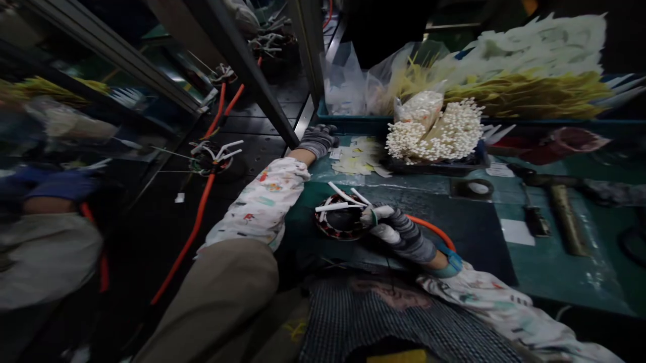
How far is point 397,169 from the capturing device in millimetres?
412

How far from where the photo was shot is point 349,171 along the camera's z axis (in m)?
0.43

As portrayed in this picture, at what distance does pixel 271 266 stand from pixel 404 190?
35.2 cm

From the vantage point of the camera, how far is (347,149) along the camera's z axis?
0.47 metres

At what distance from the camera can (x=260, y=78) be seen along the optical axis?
25.3 cm

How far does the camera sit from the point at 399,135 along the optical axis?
1.015 ft

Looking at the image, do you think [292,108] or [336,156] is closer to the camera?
[336,156]

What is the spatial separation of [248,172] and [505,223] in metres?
0.66

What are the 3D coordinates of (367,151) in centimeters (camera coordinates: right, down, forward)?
(13.1, -11.6, 44.5)

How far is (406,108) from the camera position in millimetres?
302

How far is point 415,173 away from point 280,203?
1.146 ft

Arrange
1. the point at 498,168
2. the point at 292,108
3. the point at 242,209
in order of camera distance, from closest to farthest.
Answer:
the point at 242,209
the point at 498,168
the point at 292,108

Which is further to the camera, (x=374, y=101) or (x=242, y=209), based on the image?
(x=374, y=101)

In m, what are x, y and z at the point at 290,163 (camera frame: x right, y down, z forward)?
(-0.061, -0.051, 0.324)

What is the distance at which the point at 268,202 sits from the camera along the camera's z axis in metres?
0.27

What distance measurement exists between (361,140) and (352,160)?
0.10m

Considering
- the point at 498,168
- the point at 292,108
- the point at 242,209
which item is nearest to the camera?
the point at 242,209

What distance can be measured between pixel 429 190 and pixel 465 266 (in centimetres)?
20.8

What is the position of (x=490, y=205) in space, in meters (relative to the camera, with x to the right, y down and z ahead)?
(0.387, 0.070, 0.360)

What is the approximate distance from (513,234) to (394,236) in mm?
329

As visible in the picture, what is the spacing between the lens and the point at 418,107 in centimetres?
29.5

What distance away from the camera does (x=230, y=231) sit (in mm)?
230
